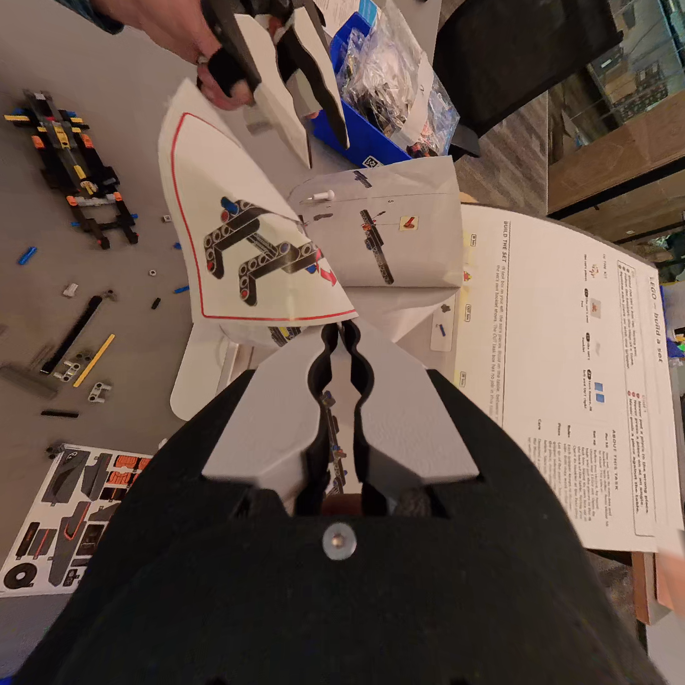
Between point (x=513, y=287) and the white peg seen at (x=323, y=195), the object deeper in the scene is the white peg seen at (x=323, y=195).
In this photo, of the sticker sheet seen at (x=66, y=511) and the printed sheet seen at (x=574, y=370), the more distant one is the sticker sheet.
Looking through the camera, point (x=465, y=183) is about 206.9 cm away.
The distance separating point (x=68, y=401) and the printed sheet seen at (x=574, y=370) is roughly 53.4 cm.
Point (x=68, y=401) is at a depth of 33.8 cm.
